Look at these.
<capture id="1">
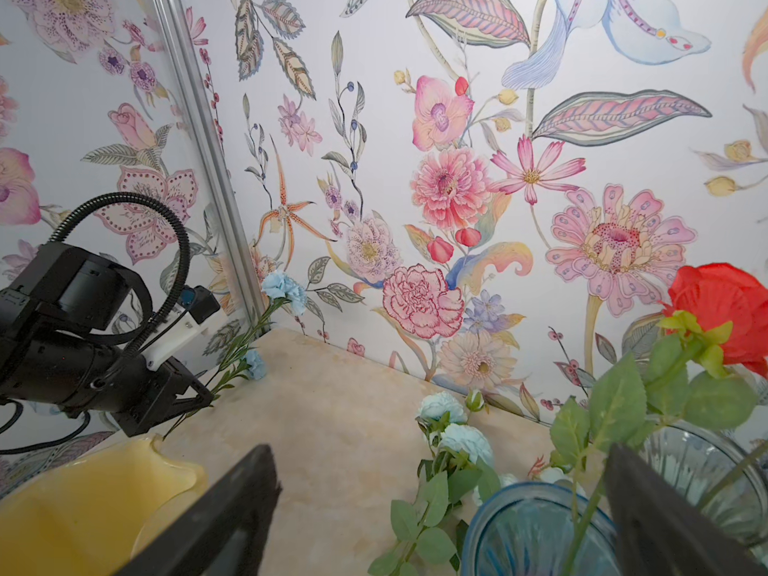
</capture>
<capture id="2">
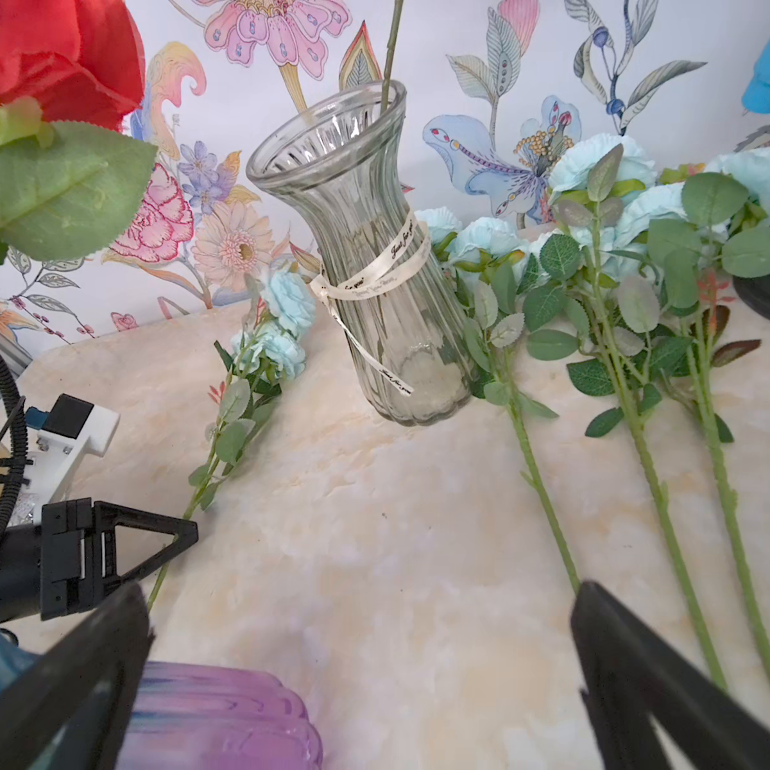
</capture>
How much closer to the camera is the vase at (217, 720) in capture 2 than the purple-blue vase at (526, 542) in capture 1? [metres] 0.048
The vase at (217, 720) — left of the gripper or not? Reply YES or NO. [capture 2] YES
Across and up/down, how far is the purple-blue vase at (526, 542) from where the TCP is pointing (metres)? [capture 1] 0.056 right / 0.166 down
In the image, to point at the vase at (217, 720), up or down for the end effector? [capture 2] down
